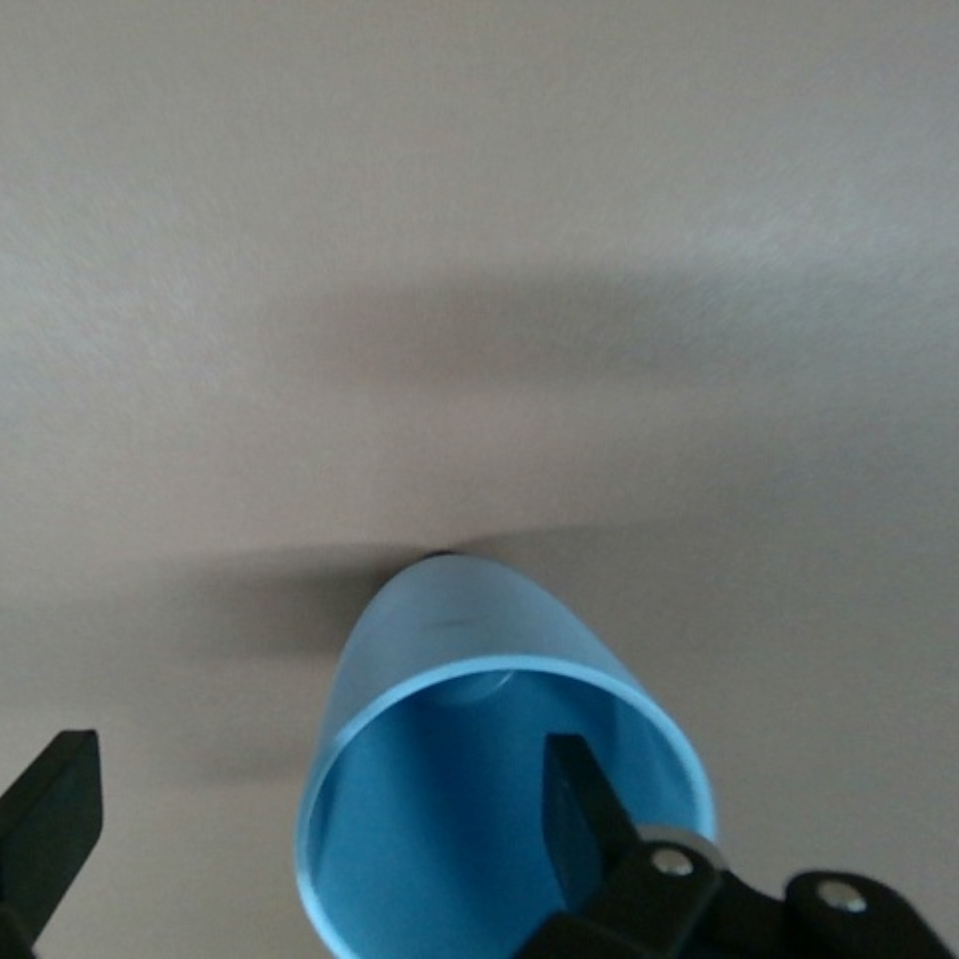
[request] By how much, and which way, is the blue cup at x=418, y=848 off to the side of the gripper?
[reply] 22 mm to the right
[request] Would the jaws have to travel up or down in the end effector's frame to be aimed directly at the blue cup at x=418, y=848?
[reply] down
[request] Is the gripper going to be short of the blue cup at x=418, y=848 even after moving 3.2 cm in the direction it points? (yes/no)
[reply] no
